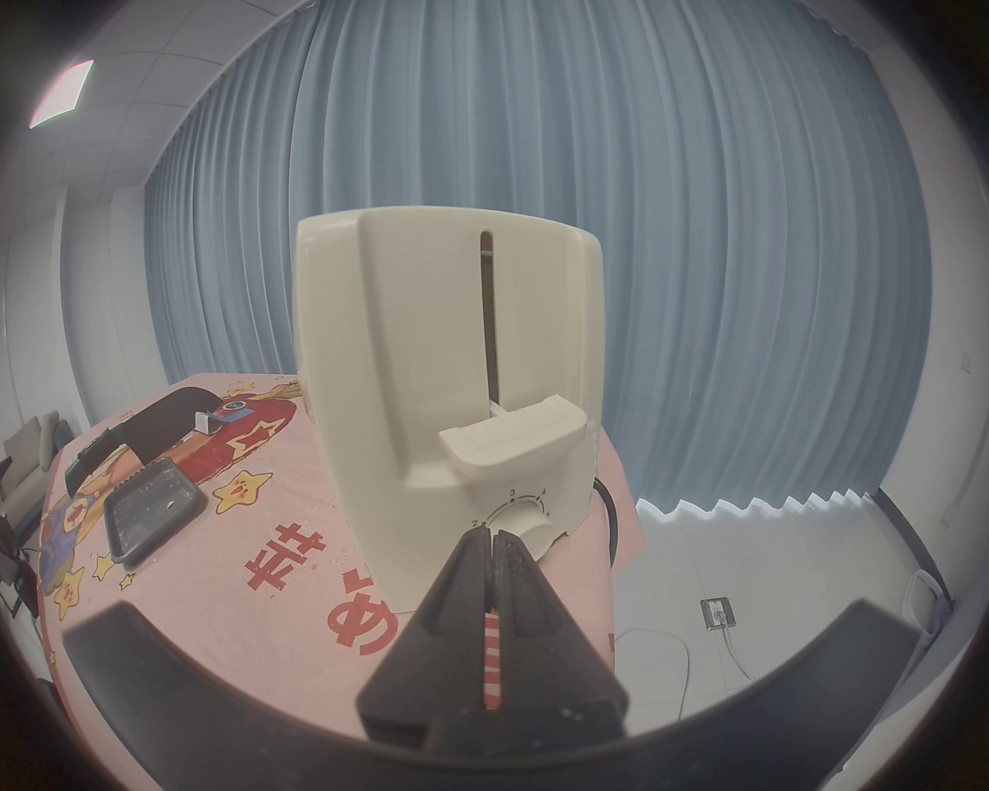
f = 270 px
Is the breadth of the lever smaller than 1.1 cm? Format: JSON -> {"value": false}
